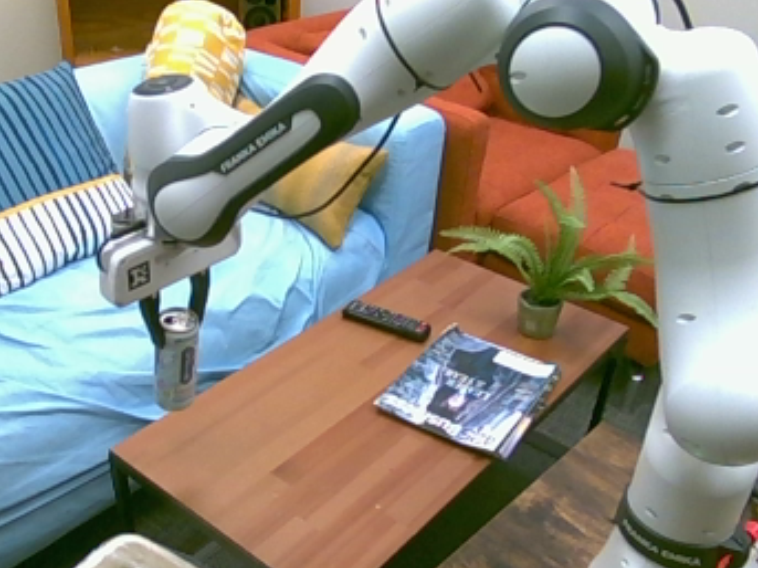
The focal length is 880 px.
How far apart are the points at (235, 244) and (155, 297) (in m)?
0.128
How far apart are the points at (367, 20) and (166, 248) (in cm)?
38.0
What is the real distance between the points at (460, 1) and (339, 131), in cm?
15.2
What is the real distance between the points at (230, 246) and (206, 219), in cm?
25.4
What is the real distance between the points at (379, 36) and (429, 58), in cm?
5.3
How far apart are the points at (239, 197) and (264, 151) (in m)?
0.055
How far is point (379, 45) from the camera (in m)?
0.782
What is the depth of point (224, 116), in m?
0.945
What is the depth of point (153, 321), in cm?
111.0
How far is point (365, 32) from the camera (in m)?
0.787
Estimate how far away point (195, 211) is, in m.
0.875
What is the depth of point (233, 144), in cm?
84.0
